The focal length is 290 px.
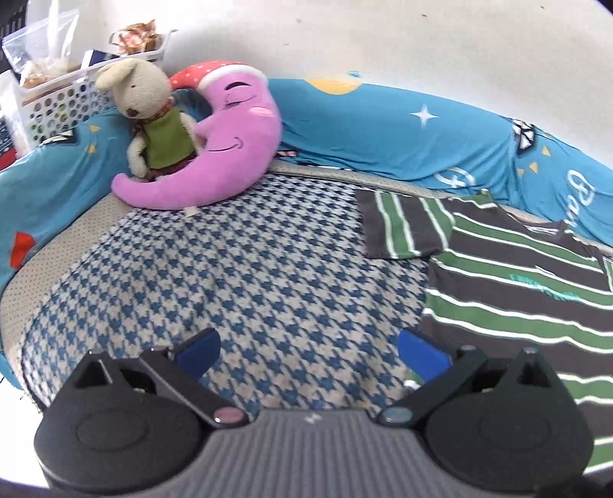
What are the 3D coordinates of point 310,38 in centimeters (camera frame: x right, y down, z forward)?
(-0.4, -48.7, 47.5)

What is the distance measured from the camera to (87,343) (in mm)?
218

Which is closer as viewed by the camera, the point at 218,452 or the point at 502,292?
the point at 218,452

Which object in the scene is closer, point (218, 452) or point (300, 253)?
point (218, 452)

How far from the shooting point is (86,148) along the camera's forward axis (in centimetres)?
33.1

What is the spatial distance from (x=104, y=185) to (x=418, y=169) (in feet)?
1.85

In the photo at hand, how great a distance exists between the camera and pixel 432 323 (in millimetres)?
265

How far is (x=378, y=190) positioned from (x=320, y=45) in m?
0.35

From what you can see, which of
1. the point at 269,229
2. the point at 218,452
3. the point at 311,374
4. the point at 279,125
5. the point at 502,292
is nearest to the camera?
the point at 218,452

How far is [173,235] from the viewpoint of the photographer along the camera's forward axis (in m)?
0.35

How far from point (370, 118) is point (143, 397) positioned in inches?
20.90

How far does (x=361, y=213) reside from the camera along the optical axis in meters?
0.39

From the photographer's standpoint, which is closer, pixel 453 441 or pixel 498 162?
pixel 453 441

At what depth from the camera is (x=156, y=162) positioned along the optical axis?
17.76 inches

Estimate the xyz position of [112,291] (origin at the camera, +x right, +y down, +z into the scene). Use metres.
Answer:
(-0.231, 0.033, 0.270)

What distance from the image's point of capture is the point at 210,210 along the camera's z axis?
16.08 inches

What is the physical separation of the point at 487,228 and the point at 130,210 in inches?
22.71

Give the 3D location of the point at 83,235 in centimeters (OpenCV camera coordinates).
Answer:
(-35.1, -4.3, 33.2)

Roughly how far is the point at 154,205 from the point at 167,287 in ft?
0.58

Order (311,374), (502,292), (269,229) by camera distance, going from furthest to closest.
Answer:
(269,229) > (502,292) > (311,374)

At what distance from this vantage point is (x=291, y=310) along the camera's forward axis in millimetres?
289

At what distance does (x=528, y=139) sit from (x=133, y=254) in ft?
2.24

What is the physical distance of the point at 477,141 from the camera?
41.9 centimetres
